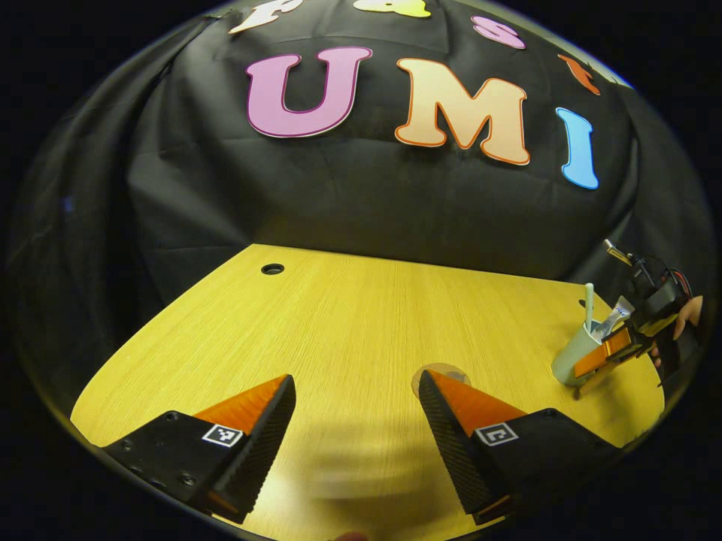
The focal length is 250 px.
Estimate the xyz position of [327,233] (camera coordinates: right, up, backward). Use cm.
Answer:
(-8.4, 10.7, -59.6)

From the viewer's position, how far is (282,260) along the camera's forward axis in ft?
1.872

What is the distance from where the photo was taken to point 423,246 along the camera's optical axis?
590 millimetres

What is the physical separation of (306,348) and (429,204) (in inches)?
17.29

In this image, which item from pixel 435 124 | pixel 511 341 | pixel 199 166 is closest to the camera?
pixel 511 341

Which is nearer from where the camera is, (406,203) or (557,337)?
(557,337)

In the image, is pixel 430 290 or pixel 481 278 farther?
pixel 481 278

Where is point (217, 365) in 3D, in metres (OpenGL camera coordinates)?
(-0.193, -0.144, -0.259)

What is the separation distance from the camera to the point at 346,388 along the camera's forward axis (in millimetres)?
260

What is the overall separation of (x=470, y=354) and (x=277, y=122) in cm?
66.1

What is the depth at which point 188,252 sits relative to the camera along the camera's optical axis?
566 mm

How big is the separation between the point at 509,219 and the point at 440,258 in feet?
0.732

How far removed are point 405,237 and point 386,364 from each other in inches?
14.73

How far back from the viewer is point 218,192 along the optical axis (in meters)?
0.532

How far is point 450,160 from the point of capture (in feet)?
1.542

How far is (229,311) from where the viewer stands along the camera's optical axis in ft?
1.216

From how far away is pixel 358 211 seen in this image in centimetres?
55.9

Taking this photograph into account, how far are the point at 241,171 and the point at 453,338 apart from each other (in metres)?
0.631

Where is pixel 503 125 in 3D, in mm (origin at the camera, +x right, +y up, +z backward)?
(341, 396, -399)

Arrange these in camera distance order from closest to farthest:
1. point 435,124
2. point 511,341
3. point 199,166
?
point 511,341
point 435,124
point 199,166

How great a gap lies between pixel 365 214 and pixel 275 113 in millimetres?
368

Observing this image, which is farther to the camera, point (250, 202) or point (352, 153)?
point (250, 202)

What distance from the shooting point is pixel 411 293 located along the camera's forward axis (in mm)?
484
